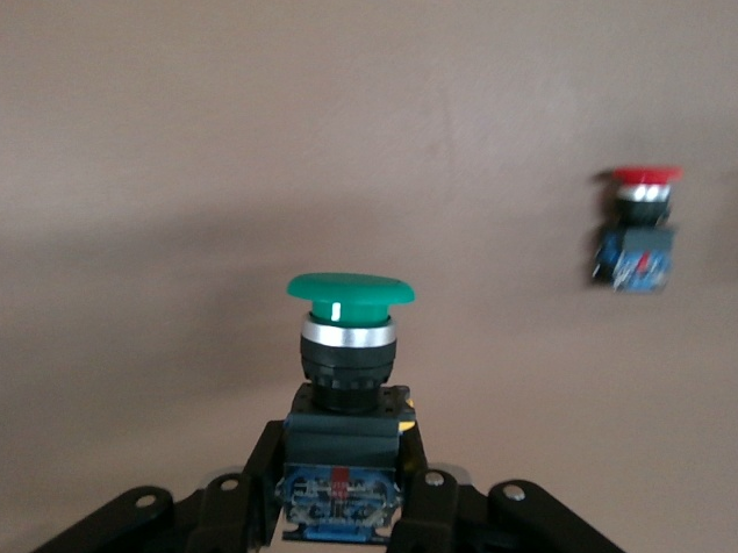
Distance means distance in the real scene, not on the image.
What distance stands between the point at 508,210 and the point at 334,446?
21.5cm

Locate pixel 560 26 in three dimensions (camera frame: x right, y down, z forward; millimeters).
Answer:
(117, -153, 273)

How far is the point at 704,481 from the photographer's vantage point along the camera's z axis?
35.0 centimetres

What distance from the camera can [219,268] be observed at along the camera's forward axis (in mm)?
298

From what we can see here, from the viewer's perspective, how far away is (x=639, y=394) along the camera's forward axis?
331 millimetres

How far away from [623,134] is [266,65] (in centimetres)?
23.0

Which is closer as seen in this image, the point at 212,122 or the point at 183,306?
the point at 212,122

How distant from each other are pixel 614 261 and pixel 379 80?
0.186 m

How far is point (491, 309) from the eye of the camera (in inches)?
12.27

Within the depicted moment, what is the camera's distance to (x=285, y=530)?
136mm

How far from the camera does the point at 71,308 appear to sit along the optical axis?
299 mm

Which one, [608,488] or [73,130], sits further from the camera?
[608,488]

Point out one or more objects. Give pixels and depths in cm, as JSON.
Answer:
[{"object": "button", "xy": [351, 381], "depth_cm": 13.3}]

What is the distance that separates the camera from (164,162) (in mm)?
281

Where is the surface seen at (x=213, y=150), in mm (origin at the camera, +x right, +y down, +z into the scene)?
(-97, -79, 281)

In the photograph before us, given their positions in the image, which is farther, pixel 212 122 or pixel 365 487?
pixel 212 122

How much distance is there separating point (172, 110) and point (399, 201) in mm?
151

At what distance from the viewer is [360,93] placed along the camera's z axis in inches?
10.91
